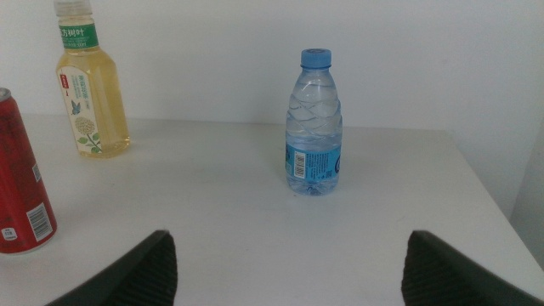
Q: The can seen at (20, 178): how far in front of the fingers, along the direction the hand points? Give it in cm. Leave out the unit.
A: 21.0
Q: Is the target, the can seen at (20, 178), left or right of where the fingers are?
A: left
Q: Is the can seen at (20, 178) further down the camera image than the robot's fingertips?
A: no
